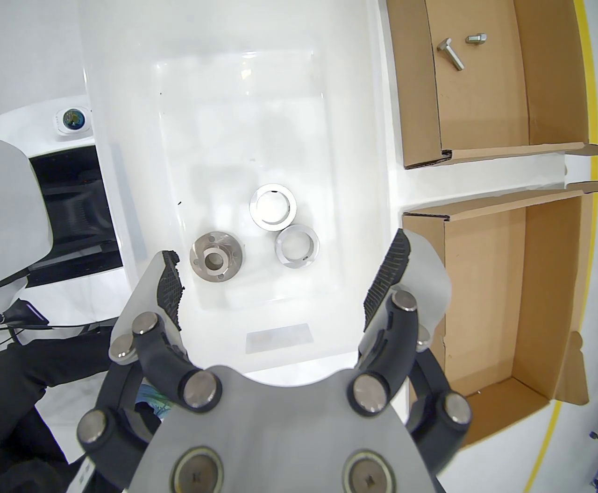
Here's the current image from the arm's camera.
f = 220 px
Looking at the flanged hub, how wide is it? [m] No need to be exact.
0.06
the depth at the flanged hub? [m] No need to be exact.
0.24
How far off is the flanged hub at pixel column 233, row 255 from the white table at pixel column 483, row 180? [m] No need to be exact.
0.33
